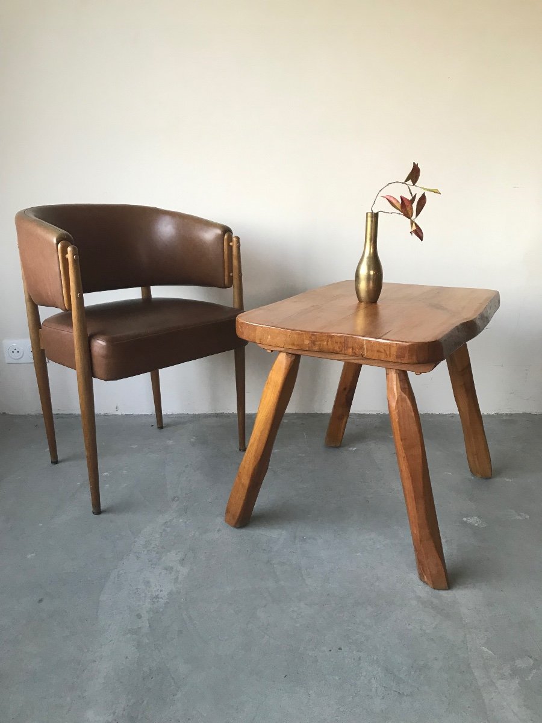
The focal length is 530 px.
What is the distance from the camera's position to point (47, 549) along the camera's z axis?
3.96 feet

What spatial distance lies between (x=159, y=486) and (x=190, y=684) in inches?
26.3

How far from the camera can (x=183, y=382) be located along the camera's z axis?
2.00 meters

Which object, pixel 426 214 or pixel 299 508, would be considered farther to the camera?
pixel 426 214

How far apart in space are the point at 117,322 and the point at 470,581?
102 cm

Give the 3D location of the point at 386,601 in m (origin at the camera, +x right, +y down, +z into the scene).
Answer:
(0.23, 0.47, 1.04)

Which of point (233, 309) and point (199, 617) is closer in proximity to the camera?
point (199, 617)

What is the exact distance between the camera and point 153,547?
3.98 feet

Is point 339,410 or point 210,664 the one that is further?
point 339,410

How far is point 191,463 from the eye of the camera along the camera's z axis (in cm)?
161

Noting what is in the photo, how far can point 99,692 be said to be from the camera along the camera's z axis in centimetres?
85

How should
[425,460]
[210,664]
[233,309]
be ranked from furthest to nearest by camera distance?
[233,309] > [425,460] > [210,664]

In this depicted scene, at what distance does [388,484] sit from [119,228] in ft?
3.60

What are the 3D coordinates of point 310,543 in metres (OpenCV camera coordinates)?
(0.09, 0.42, 1.23)

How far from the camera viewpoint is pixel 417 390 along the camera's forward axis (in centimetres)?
198

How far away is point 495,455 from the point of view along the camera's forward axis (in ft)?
5.42

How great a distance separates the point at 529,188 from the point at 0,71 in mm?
1783

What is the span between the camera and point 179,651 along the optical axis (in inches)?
36.3

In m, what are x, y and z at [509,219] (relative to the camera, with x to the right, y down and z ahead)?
(0.81, -0.48, 1.82)

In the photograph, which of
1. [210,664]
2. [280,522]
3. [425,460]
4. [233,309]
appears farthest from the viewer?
[233,309]

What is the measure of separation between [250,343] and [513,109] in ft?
3.82

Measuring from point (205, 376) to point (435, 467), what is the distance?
34.7 inches

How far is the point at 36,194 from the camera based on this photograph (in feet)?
6.00
